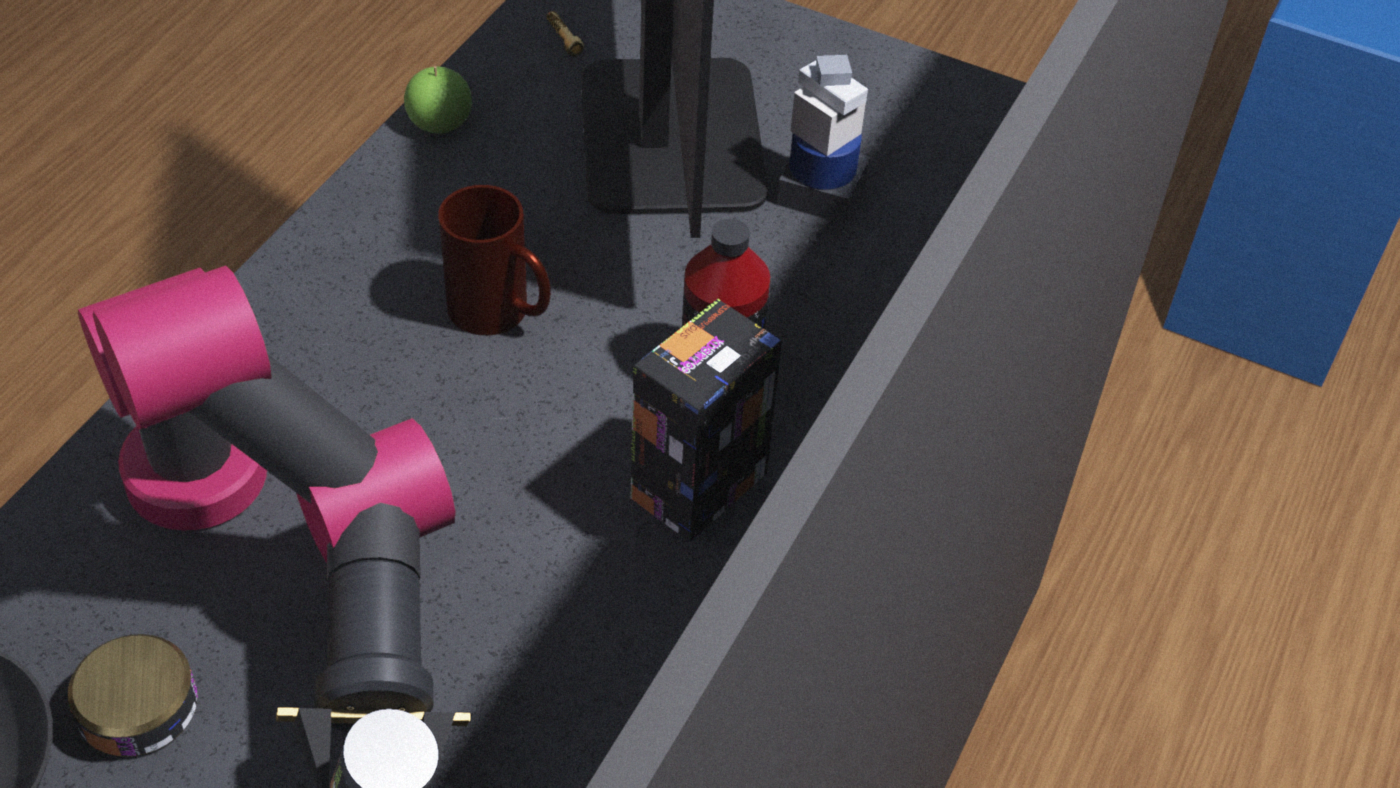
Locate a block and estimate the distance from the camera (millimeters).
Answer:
(833,94), 1564 millimeters

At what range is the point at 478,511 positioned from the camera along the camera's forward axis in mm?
1415

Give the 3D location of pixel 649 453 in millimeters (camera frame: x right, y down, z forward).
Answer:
(-39, 46, 1367)

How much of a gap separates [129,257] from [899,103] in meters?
1.40

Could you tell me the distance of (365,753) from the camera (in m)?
1.10

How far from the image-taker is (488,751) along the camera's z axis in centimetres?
127.3

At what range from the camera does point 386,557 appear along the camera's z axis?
4.019 ft

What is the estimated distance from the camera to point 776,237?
163.7cm

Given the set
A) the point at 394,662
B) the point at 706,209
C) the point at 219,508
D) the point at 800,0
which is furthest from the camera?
the point at 800,0

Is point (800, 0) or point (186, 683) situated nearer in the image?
point (186, 683)

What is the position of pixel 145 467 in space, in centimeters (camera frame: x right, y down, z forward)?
(-43.2, 5.7, 138.6)

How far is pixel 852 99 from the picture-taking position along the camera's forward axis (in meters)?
1.56

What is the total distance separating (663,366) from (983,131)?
0.59m

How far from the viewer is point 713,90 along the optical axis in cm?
175.7

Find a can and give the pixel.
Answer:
[132, 695]

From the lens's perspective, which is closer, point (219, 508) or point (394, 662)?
point (394, 662)

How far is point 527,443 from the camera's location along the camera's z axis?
1463 mm

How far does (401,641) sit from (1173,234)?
1.93m

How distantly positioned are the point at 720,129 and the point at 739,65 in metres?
0.10
